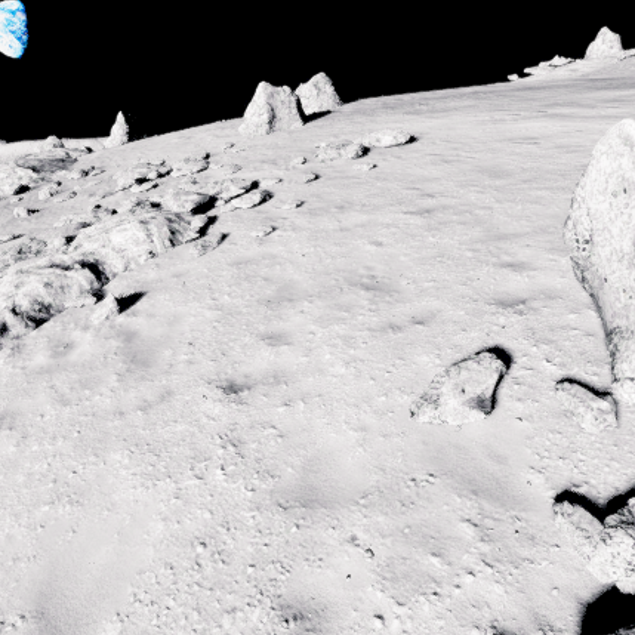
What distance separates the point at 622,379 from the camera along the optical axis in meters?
5.09

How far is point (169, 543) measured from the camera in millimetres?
5018

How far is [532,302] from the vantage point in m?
6.87

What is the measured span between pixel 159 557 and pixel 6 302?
7439 mm

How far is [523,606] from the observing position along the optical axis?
3.75 metres

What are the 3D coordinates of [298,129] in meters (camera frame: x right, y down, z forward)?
(-0.90, -9.29, 23.39)

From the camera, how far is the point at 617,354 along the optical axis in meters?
5.20

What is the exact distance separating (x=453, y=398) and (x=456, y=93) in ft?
82.8

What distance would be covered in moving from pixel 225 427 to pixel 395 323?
2907mm

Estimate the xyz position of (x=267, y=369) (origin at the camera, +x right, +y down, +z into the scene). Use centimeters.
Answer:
(-72, 76, 702)

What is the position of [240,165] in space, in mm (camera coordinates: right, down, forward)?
(-2952, -5948, 18598)

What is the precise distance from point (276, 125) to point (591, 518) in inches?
915

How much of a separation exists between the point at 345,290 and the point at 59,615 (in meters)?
5.77

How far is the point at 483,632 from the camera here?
3.67 metres

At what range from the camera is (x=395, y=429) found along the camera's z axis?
18.1ft

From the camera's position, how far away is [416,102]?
24.8 metres

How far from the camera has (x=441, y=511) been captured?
457cm

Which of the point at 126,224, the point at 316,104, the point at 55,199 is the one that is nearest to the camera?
the point at 126,224

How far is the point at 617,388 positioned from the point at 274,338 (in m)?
4.79

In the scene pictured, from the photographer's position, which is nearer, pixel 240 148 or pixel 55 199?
pixel 55 199

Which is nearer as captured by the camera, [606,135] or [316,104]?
[606,135]

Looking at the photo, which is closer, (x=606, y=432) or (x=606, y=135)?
(x=606, y=432)

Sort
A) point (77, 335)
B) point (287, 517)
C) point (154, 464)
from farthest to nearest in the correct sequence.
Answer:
point (77, 335) → point (154, 464) → point (287, 517)
